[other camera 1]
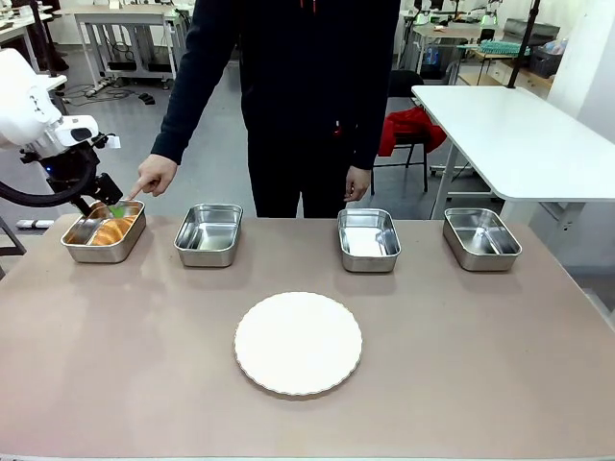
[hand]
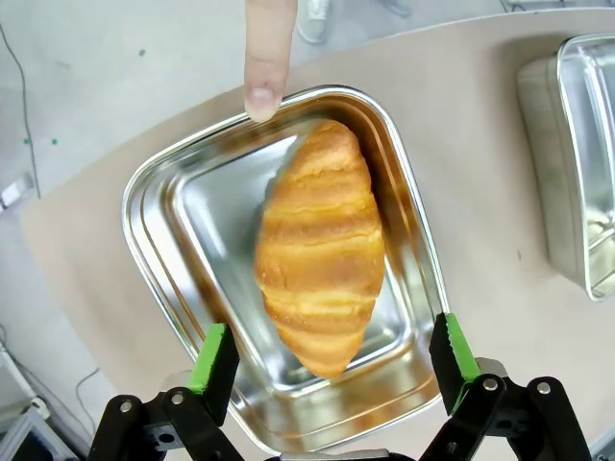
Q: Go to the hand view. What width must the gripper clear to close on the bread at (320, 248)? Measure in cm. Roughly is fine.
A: Something like 6 cm.
